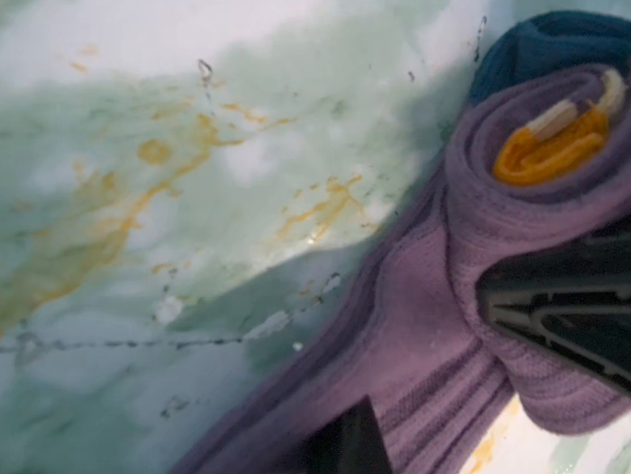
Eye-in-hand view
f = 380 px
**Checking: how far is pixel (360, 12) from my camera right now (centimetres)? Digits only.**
8.3

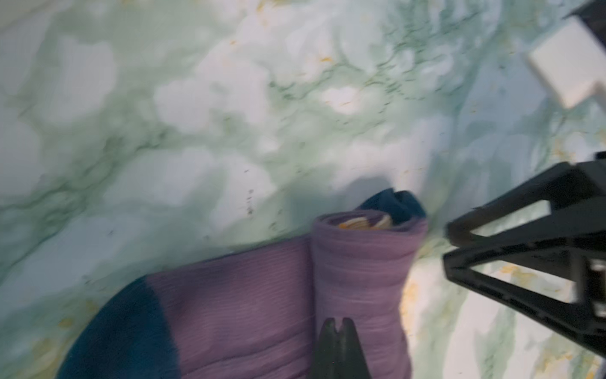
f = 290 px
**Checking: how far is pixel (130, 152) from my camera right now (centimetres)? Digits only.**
14.5

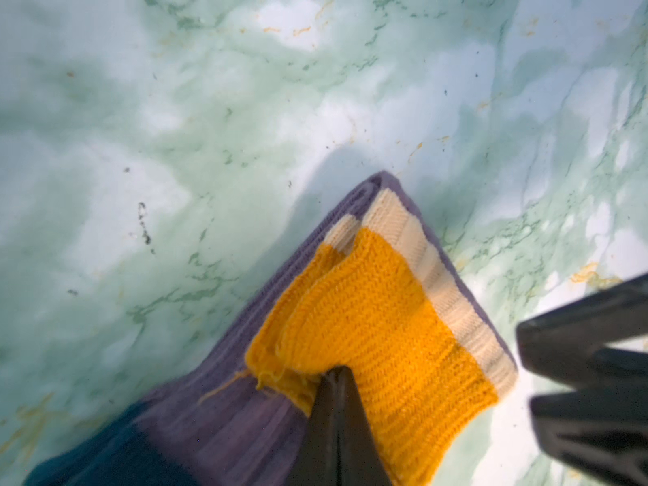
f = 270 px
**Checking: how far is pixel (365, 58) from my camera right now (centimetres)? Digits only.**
9.7

